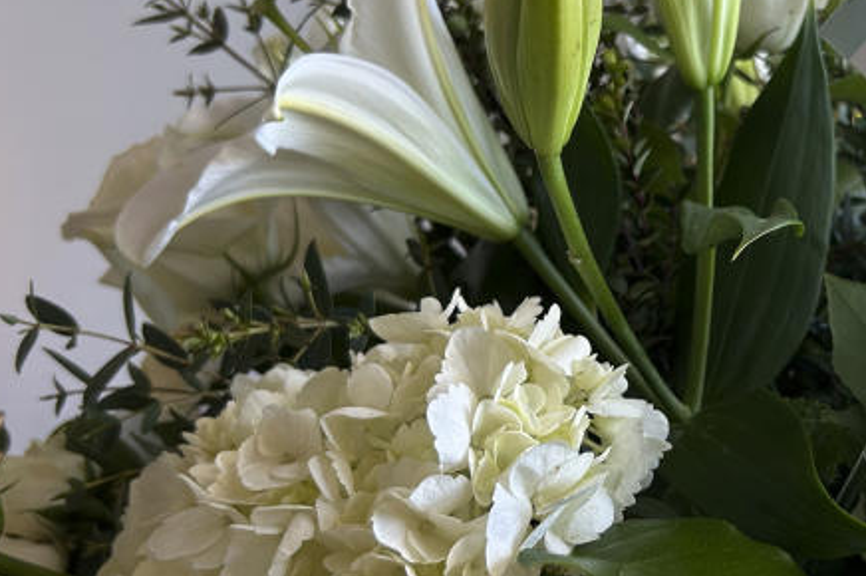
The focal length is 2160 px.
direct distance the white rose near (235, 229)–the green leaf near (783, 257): 0.15 metres.
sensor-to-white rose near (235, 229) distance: 0.60 metres.
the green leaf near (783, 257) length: 0.10 metres.
